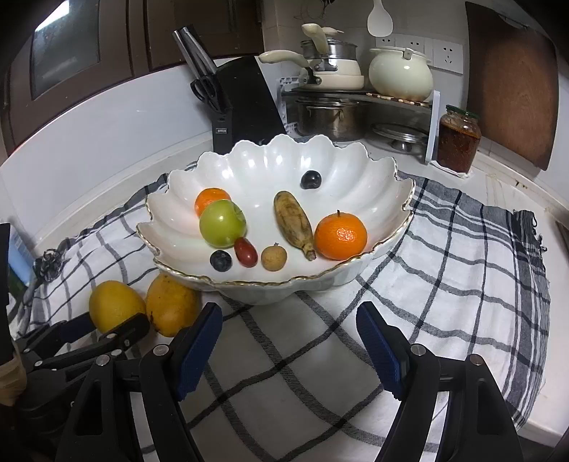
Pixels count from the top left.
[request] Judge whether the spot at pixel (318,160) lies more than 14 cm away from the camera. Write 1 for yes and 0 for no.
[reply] 1
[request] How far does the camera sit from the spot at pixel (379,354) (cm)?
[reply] Around 7.5 cm
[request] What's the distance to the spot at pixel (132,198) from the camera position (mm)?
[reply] Around 361 mm
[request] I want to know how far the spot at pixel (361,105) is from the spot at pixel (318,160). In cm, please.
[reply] Around 29.8 cm
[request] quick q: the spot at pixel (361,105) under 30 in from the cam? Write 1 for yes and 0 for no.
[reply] 1
